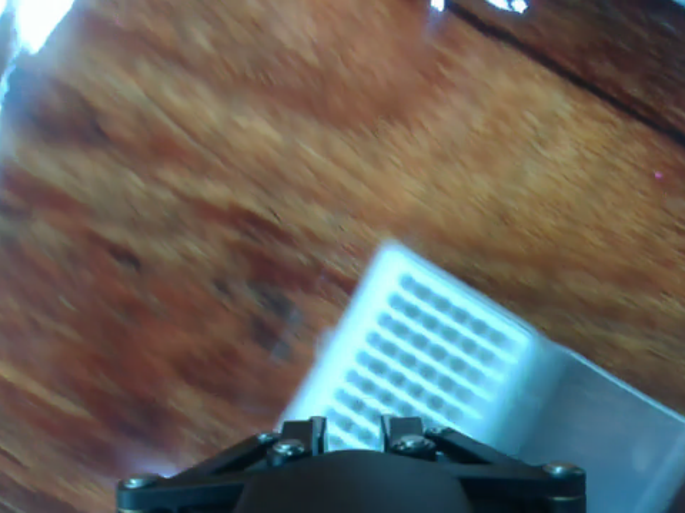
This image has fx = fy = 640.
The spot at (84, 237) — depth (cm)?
37.4 cm
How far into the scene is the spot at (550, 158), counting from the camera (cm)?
35.9 cm
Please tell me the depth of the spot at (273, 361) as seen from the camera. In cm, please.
37.3 cm
